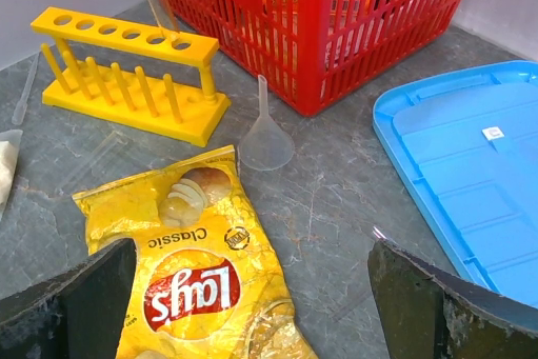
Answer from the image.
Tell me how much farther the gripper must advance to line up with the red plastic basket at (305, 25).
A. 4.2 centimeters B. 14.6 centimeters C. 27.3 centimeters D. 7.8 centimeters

C.

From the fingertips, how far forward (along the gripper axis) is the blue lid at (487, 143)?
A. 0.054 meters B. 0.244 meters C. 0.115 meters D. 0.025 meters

B.

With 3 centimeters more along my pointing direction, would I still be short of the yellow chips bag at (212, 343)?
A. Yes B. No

A.

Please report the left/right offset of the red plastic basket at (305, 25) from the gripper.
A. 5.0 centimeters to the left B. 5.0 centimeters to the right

B.

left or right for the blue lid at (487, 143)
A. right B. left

A.

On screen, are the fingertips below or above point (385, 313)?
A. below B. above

B.

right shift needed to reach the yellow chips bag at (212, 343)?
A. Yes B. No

B.

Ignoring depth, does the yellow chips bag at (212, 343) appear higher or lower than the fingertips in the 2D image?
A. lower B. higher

A.

